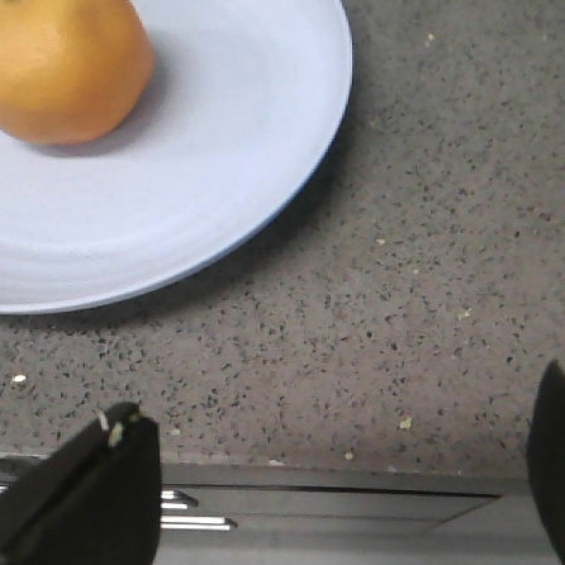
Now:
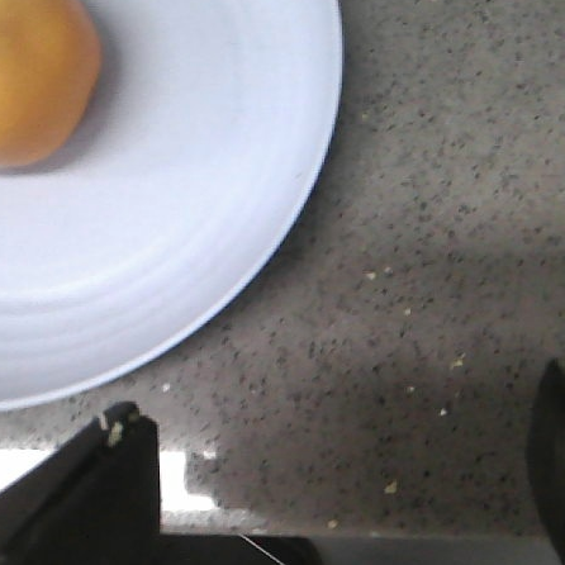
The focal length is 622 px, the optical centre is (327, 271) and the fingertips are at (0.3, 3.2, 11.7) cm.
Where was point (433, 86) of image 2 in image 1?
[430, 103]
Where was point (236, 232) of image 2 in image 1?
[260, 196]
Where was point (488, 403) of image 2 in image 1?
[496, 350]
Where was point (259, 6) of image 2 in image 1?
[283, 44]
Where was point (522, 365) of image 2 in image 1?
[526, 318]
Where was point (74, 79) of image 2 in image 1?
[132, 63]
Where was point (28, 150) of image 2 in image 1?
[90, 116]
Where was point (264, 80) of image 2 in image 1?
[286, 91]
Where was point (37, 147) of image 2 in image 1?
[97, 115]
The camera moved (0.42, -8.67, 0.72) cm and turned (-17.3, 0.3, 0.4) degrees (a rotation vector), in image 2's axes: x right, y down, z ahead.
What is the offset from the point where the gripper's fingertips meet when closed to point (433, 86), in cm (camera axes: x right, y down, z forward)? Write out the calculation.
Match in image 1: (430, 103)
Lens distortion: small
With the camera's turn undone = (430, 103) rotated by (17.3, -0.3, -0.4) degrees = (439, -125)
Disparity in y = -125 - 86 = -211 px
Pixels from centre = -125 - 271 = -396 px
Depth = (focal length * move down - pixels from centre * move ahead) / disparity = (622 * (-8.67) - (-396) * 0.72) / (-211) = (-5392.74 - (-285.12)) / (-211) = -5107.62 / (-211) = 24.2 cm
Right of the camera = (x - centre x) * depth / focal length = (433 - 327) * 24.2 / 622 = 4.1 cm
Down from the camera = (y - centre y) * depth / focal length = (86 - 271) * 24.2 / 622 = -7.2 cm
From the fingertips = (right, down, depth) - fingertips = (4.1, -7.2, 24.2) - (0.3, 3.2, 11.7) = (3.8, -10.4, 12.5) cm
Would closing now pinch that exact spot? no
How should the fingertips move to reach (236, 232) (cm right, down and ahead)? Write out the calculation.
Match in image 1: (260, 196)
Lens distortion: small
With the camera's turn undone = (260, 196) rotated by (17.3, -0.3, -0.4) degrees = (249, -8)
Disparity in y = -8 - 232 = -240 px
Pixels from centre = -8 - 271 = -279 px
Depth = (focal length * move down - pixels from centre * move ahead) / disparity = (622 * (-8.67) - (-279) * 0.72) / (-240) = (-5392.74 - (-200.88)) / (-240) = -5191.86 / (-240) = 21.6 cm
Right of the camera = (x - centre x) * depth / focal length = (236 - 327) * 21.6 / 622 = -3.2 cm
Down from the camera = (y - centre y) * depth / focal length = (232 - 271) * 21.6 / 622 = -1.4 cm
From the fingertips = (right, down, depth) - fingertips = (-3.2, -1.4, 21.6) - (0.3, 3.2, 11.7) = (-3.5, -4.6, 9.9) cm
Would closing now pinch that exact spot? no
